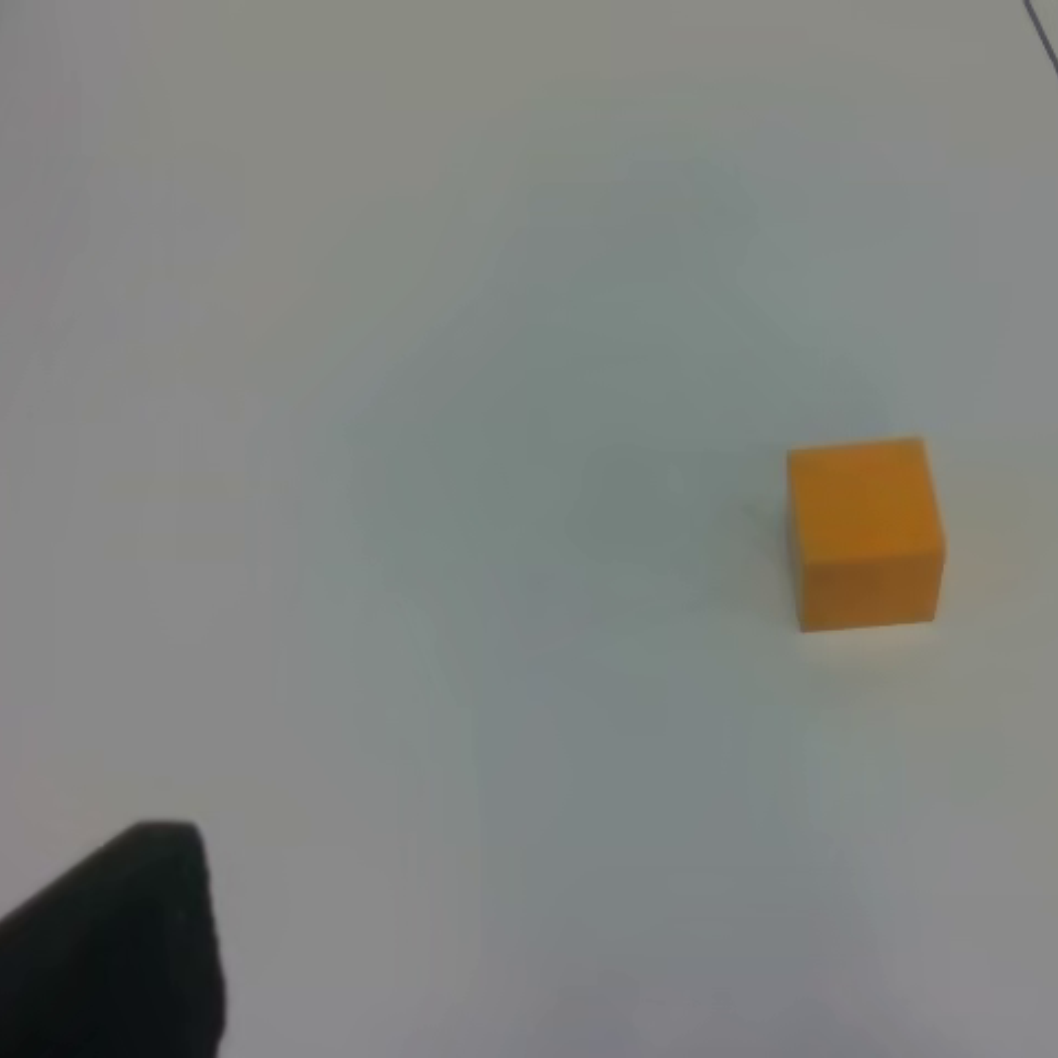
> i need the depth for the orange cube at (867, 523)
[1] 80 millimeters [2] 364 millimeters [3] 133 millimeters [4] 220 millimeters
[2] 364 millimeters
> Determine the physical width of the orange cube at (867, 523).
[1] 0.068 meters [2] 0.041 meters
[2] 0.041 meters
